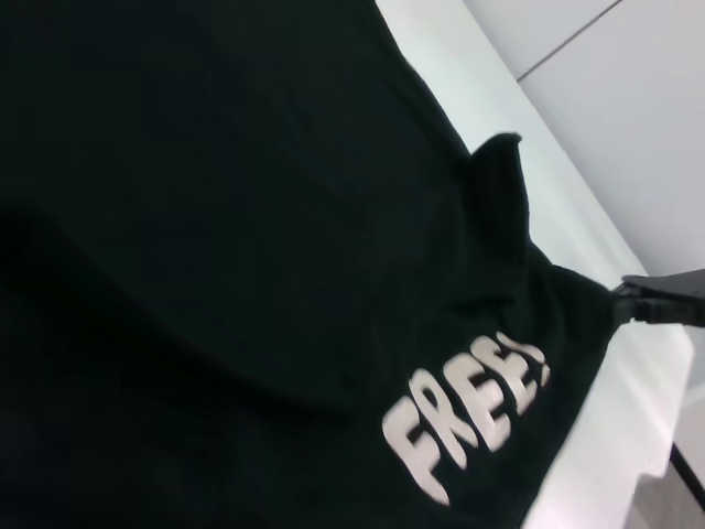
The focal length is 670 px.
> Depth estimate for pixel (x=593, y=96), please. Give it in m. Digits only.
0.880
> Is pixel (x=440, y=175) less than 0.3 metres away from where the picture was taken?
no
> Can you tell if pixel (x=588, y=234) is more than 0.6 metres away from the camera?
yes
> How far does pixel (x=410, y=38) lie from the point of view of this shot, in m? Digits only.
0.686
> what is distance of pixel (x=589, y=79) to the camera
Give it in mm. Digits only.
878
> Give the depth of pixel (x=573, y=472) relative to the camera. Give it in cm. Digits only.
44.9
